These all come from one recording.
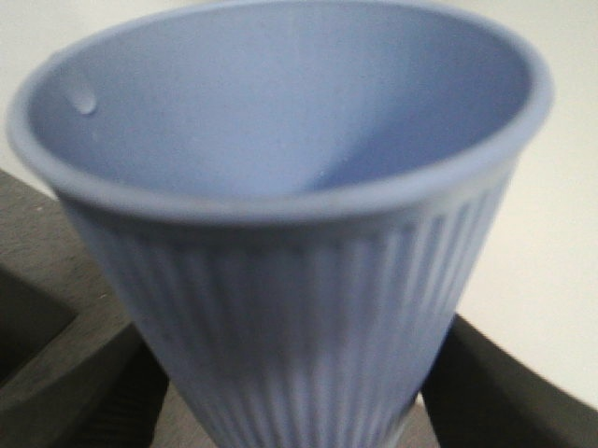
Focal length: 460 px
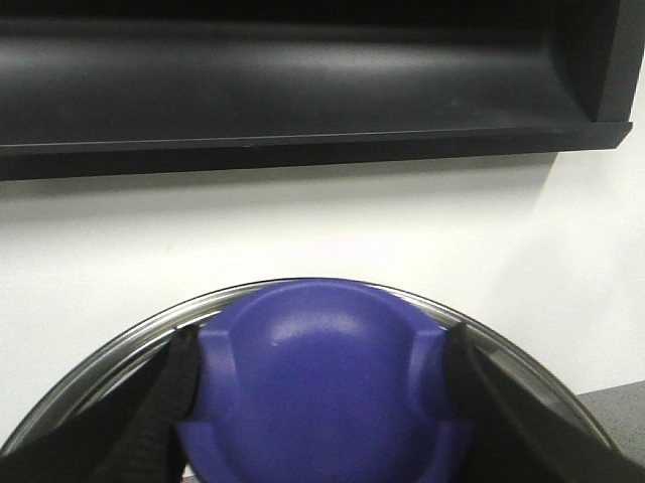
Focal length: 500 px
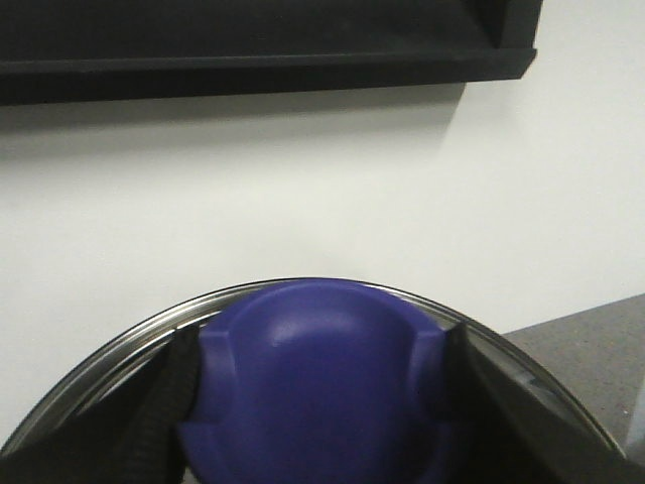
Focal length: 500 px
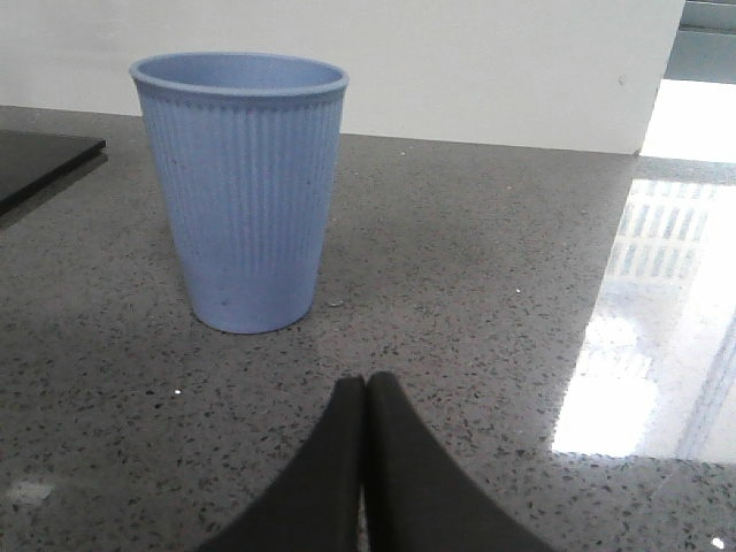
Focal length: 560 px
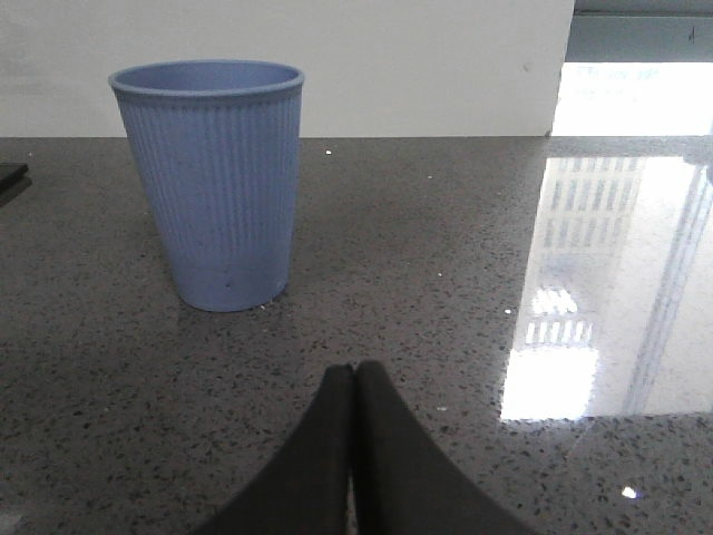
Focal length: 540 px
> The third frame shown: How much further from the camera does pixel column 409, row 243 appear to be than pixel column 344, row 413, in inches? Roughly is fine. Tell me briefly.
The gap is 15 inches.
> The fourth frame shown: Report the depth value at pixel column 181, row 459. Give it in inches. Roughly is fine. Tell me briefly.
Roughly 7 inches from the viewpoint.
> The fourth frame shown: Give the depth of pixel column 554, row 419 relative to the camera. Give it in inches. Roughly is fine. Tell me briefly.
Roughly 8 inches from the viewpoint.
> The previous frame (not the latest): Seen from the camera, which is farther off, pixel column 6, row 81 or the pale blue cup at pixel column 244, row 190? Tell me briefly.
My answer is pixel column 6, row 81.
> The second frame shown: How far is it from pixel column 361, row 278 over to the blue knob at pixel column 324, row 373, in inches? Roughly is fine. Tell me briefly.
They're about 14 inches apart.
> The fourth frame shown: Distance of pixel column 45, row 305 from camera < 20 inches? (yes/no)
yes
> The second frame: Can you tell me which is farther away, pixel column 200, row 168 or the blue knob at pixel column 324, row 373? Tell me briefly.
Pixel column 200, row 168, I'd say.
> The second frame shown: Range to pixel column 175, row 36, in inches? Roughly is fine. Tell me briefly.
I'd estimate 14 inches.
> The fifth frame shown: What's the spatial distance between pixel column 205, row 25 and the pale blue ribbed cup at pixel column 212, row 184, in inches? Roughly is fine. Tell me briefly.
Close to 13 inches.
